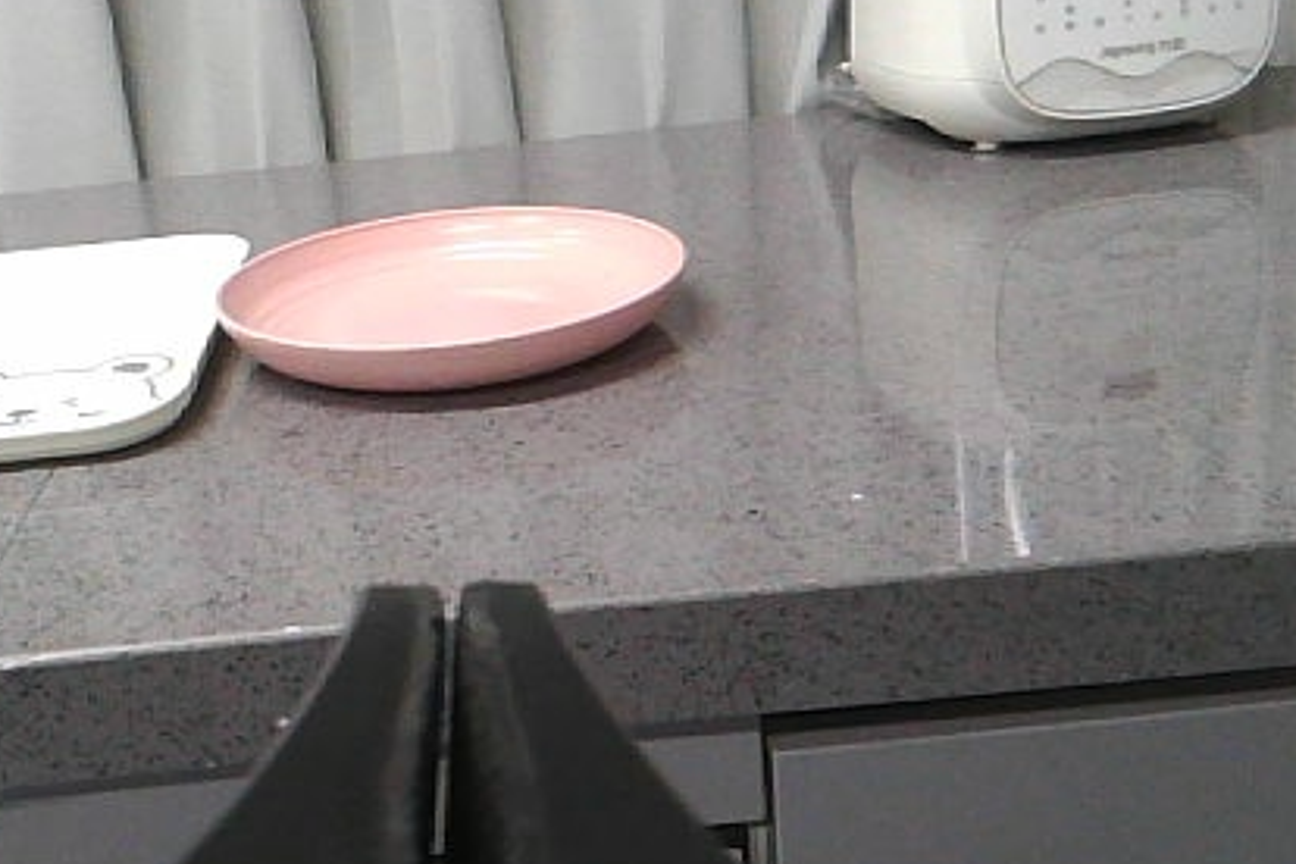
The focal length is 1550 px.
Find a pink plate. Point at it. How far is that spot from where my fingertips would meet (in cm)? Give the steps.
Where the fingertips would meet: at (453, 697), depth ≈ 12.0 cm
Pink plate: at (442, 298), depth ≈ 68.7 cm
Ahead = object depth − fingertip depth = 68.7 − 12.0 = 56.7 cm
Right of the fingertips ≈ -0.4 cm
Down from the fingertips ≈ -3.5 cm
Straight-line distance = √(ahead² + right² + down²) = √(56.7² + (-0.4)² + (-3.5)²) = 56.8 cm
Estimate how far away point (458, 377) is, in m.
0.57
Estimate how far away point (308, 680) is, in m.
0.43
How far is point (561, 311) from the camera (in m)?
0.65
